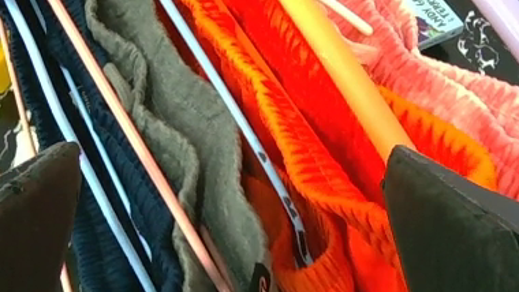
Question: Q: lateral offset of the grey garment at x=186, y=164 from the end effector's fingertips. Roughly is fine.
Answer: Left by 2 cm

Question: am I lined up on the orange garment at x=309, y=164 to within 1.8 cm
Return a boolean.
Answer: False

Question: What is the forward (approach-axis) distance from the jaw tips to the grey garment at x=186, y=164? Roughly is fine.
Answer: 5 cm

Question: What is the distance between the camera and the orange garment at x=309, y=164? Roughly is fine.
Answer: 18 cm

